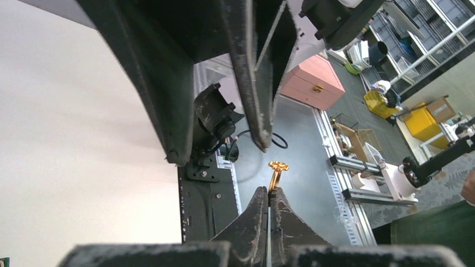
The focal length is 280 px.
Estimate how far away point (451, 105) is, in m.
4.167
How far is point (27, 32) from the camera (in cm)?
50.7
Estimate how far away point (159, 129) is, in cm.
14.3
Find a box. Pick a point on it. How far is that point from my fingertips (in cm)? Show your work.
Where the fingertips would meet: at (269, 191), depth ~ 14.9 cm
Box: at (440, 110), depth ~ 411.8 cm
Forward = object depth - fingertip depth = 411.8 - 14.9 = 396.9 cm
Right of the fingertips ~ 246.4 cm
Down from the fingertips ~ -71.4 cm
Straight-line distance = sqrt(forward**2 + right**2 + down**2) = sqrt(396.9**2 + 246.4**2 + (-71.4)**2) = 472.6 cm
